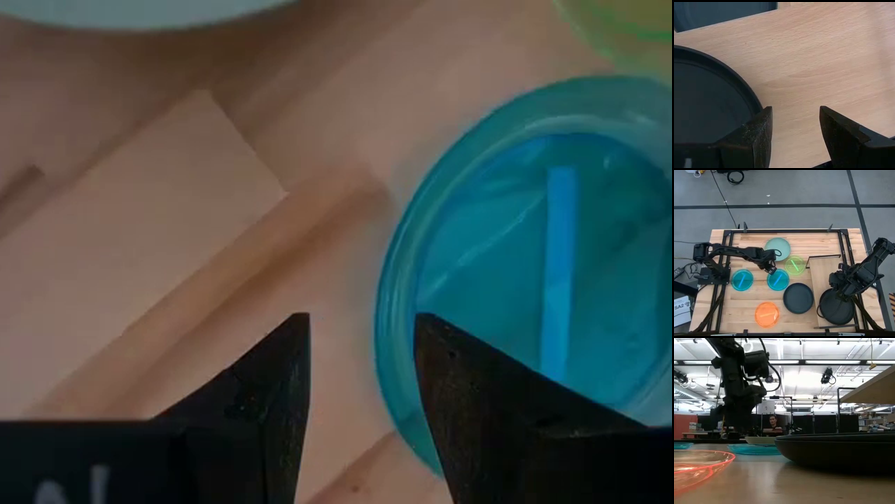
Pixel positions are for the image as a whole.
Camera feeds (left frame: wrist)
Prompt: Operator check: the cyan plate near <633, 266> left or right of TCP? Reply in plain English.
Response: Right, that's it.

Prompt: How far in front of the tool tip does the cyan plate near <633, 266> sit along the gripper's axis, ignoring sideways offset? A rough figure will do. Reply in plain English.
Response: Roughly 3 inches ahead of the tips.

